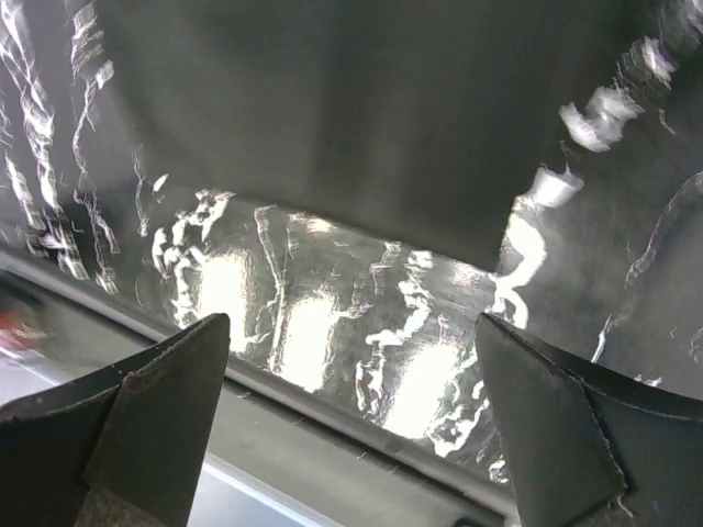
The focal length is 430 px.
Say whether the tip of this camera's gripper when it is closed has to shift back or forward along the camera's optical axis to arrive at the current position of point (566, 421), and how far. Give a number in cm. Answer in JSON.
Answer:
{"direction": "back", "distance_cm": 6.2}

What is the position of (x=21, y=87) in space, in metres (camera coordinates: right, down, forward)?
(-0.228, -0.123, 0.290)

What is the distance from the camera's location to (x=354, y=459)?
34.0cm

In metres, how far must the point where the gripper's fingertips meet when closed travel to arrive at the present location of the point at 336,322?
0.132

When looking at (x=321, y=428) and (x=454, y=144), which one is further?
(x=321, y=428)

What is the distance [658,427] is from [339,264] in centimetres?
20.6

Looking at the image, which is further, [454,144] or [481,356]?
[454,144]

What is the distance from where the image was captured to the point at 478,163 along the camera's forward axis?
0.200m

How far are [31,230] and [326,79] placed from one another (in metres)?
0.313

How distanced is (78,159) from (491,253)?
0.942ft

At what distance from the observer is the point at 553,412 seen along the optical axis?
0.093 metres

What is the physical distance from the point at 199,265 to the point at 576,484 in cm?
27.4

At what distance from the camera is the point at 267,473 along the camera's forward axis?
1.308 ft

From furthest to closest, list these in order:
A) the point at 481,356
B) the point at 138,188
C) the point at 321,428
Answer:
the point at 321,428 > the point at 138,188 > the point at 481,356

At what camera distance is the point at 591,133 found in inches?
6.96

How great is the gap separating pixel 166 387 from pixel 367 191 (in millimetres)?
154

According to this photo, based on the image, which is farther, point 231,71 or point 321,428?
point 321,428

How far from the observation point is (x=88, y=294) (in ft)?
1.245

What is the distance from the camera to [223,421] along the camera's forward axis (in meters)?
0.385

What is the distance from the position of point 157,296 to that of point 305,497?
0.739ft

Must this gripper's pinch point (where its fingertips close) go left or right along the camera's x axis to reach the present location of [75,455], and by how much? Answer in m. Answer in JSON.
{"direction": "left", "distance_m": 0.043}

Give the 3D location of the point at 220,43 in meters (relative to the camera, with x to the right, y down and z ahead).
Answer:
(-0.070, -0.116, 0.221)

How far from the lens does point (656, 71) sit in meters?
0.160

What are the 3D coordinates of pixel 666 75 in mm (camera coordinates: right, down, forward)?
(116, -72, 159)

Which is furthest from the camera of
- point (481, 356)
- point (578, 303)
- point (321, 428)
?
point (321, 428)

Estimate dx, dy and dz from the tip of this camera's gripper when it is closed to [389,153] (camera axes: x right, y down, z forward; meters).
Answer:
(0.018, -0.077, 0.065)

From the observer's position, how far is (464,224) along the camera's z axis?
0.216m
